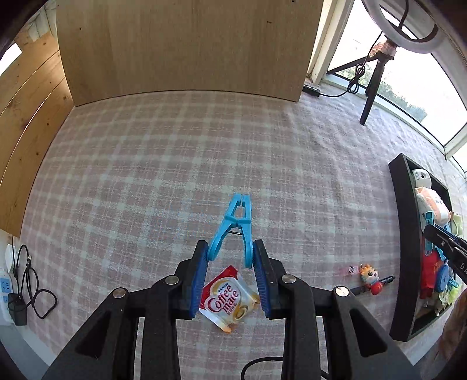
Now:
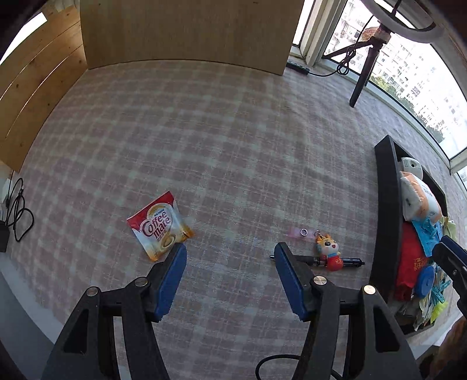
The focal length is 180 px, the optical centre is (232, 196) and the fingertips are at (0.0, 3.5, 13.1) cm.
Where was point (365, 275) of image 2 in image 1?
[396, 287]
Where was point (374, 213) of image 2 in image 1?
[397, 230]
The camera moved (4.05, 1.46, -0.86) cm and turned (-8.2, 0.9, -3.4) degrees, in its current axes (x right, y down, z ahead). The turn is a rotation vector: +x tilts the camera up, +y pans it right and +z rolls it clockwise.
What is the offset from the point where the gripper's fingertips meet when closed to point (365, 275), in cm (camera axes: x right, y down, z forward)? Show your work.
In image 1: (396, 287)
Lens distortion: too large to triangulate
Depth ≈ 18.8 cm
Right of the camera ≈ 19.4 cm
Down from the camera ≈ 11.5 cm
Offset = (right, down, depth) − fingertips = (19.4, 11.5, 18.8) − (0.0, 3.5, 13.1) = (19.4, 8.0, 5.7) cm
Would the fingertips close on that exact spot? no
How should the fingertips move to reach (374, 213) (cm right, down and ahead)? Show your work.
In image 1: (397, 230)
Lens distortion: too large to triangulate
Depth ≈ 22.0 cm
Right of the camera ≈ 22.8 cm
Down from the camera ≈ 2.7 cm
Offset = (right, down, depth) − fingertips = (22.8, 2.7, 22.0) − (0.0, 3.5, 13.1) = (22.8, -0.8, 8.9) cm
Would the fingertips close on that exact spot? no
